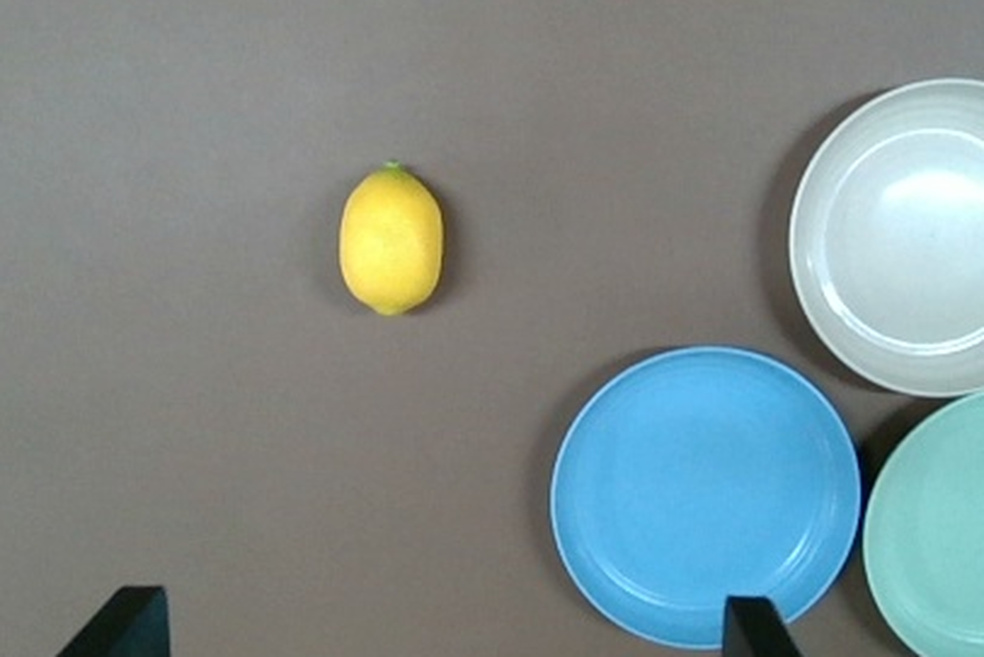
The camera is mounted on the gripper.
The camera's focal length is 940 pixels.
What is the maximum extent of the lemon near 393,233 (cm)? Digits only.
9
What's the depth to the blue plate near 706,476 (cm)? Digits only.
62
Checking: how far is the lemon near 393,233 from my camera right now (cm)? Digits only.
55
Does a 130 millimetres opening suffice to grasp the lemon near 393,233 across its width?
yes
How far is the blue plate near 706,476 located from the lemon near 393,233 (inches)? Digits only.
10
